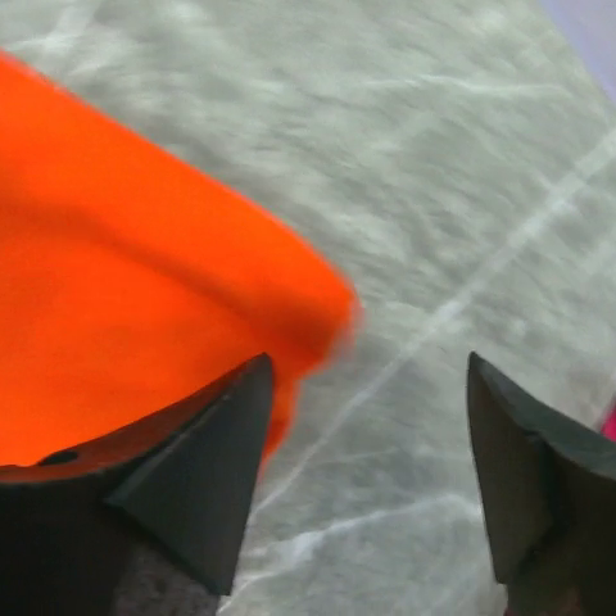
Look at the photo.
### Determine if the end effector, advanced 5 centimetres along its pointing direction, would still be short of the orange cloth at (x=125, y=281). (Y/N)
N.

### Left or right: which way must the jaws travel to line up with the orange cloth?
left

